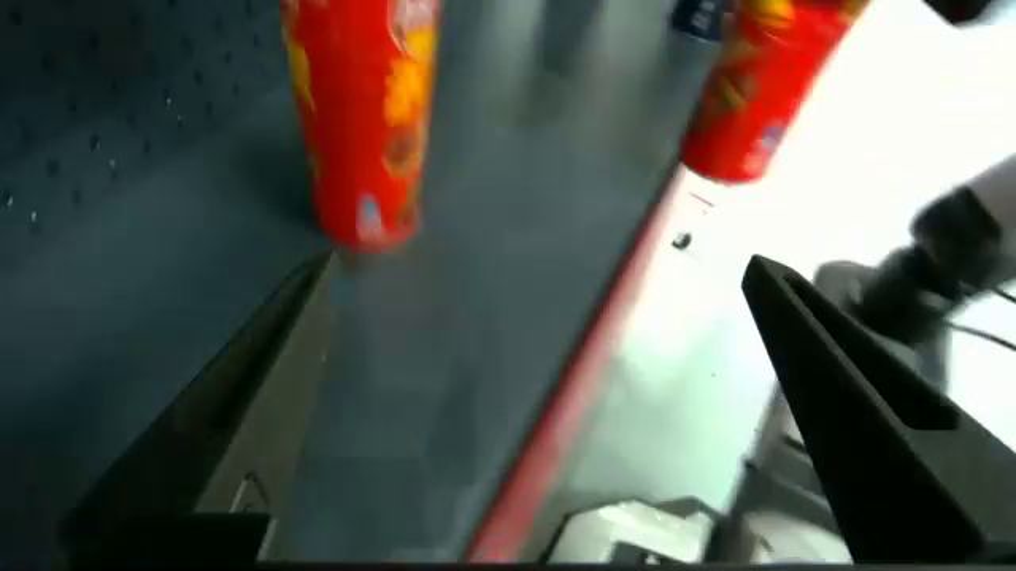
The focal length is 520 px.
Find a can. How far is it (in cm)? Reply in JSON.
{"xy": [361, 45], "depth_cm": 19.6}
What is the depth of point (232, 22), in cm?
33.2
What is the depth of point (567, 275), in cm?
33.9
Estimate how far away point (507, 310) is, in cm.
32.0
